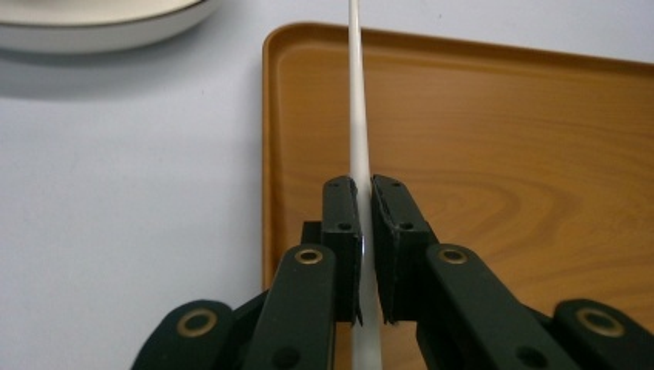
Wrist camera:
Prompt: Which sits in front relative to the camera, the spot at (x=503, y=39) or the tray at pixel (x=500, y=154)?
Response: The tray at pixel (x=500, y=154).

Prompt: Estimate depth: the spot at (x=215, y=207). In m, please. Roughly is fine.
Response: Roughly 0.13 m.

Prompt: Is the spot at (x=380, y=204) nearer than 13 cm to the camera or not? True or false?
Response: True.

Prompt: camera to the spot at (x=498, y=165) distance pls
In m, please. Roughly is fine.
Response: Roughly 0.18 m.

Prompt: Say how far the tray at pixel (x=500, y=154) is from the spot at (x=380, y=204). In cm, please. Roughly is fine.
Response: Roughly 12 cm.

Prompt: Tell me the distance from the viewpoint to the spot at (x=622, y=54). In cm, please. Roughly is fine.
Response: Roughly 30 cm.

